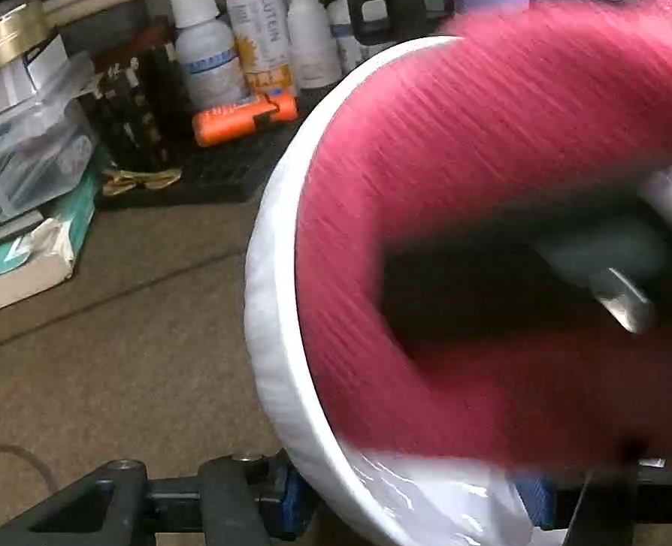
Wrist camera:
In terms of depth, which comes first from the camera: point (336, 255) or point (65, 444)? Tell me briefly. -> Point (336, 255) is the nearer one.
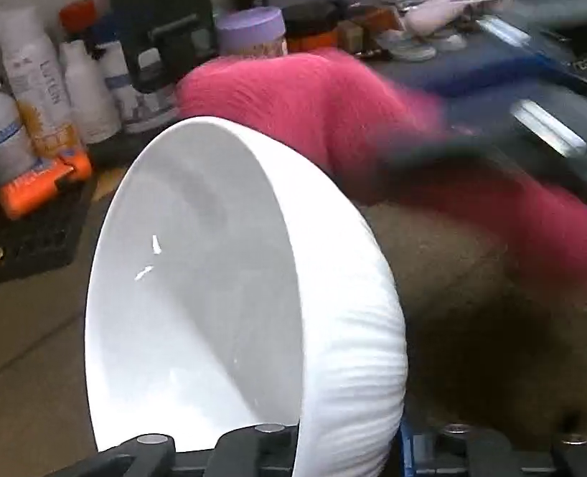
In terms of depth, which comes first from the camera: point (526, 351) or point (586, 404)? Tell me briefly. -> Point (586, 404) is the nearer one.
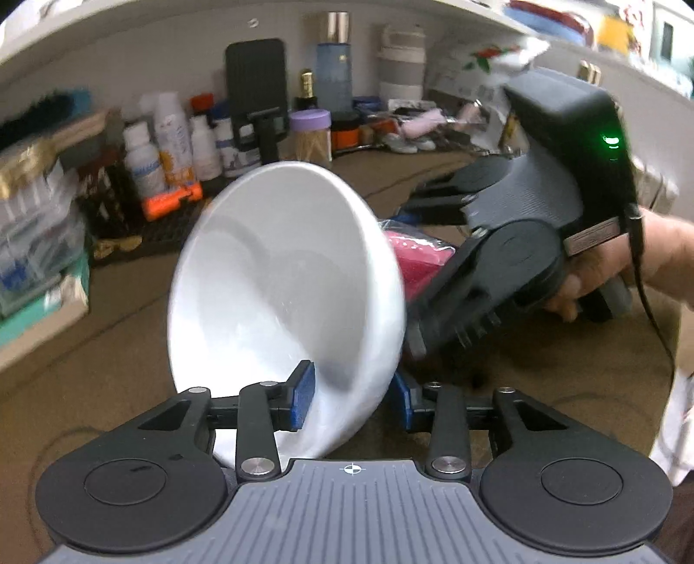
In terms of depth, which comes first from the camera: point (463, 137) or point (581, 289)? Tell me briefly. -> Point (581, 289) is the nearer one.
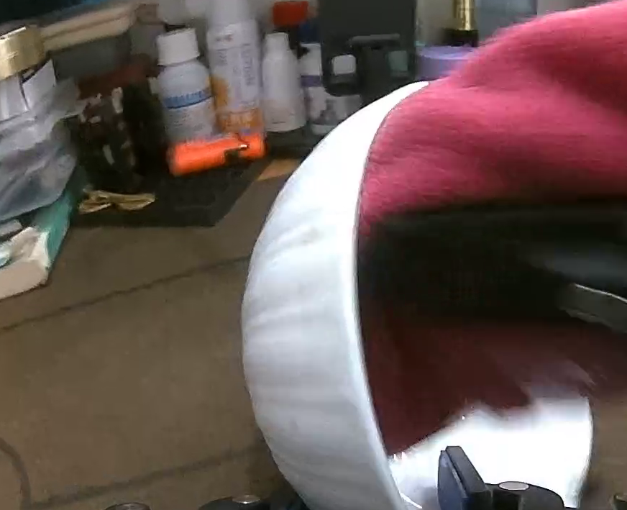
In terms of depth, which comes first from the camera: point (561, 229) or point (223, 19)? Tell me briefly. -> Point (561, 229) is the nearer one.
